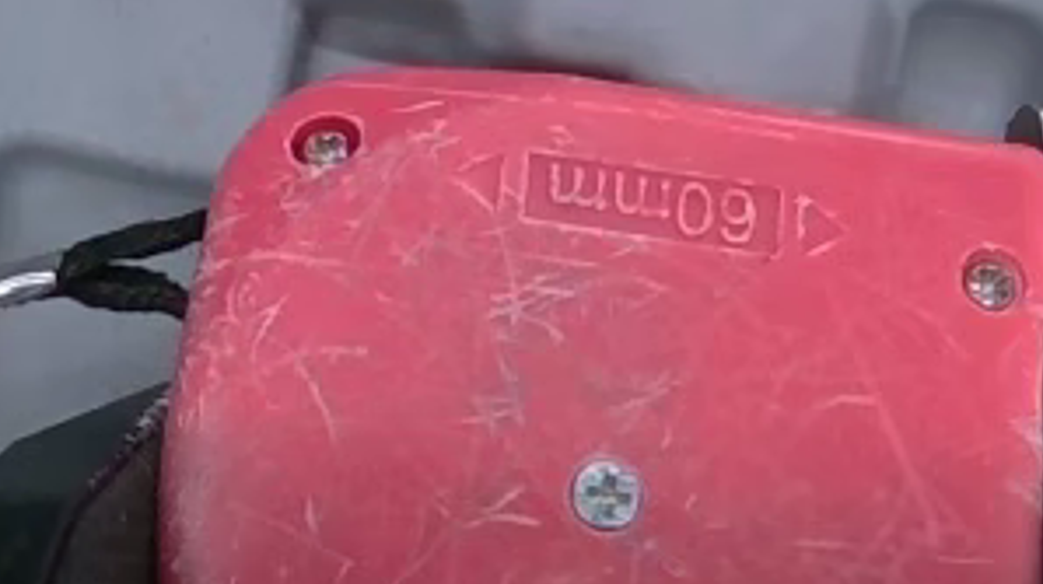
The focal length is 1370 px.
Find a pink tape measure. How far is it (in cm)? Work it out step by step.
Pixel: (603, 459)
Edge pixels: (166, 478), (1037, 569)
Span in the image = √((1037 − 166)² + (569 − 478)²) = 876 px
Actual span ≈ 5.6 cm
Depth = focal length × actual span / span in the image = 1370 × 5.6 / 876 = 8.8 cm
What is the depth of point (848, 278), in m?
0.091
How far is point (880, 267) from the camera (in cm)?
9.2
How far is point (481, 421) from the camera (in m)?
0.087
